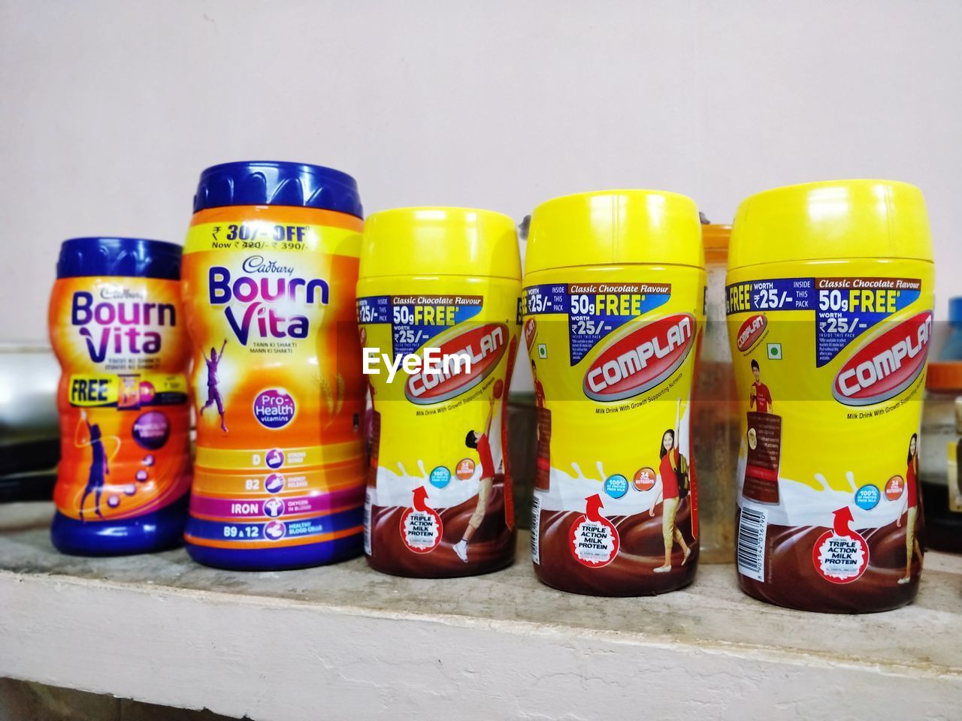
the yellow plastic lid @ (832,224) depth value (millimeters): 488
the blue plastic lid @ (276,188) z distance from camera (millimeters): 576
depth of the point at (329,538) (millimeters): 588
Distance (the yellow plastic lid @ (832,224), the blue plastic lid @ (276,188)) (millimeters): 281
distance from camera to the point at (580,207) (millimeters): 521
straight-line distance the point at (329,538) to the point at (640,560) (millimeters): 171
